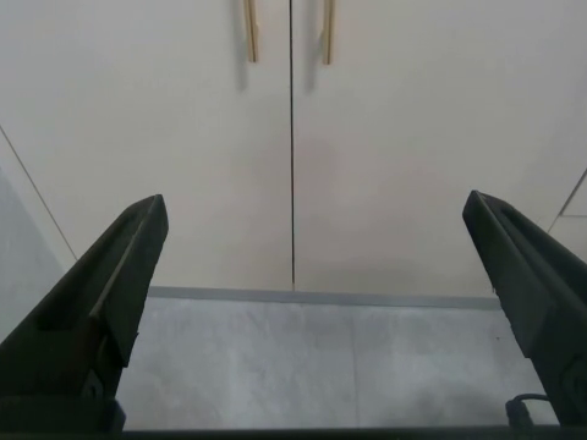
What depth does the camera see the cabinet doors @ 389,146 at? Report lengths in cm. 50.7 cm.
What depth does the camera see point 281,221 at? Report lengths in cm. 59.9 cm.
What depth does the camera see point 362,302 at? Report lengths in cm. 84.2 cm.
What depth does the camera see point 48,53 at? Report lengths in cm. 44.7 cm.
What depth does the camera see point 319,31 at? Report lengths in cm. 41.6 cm.
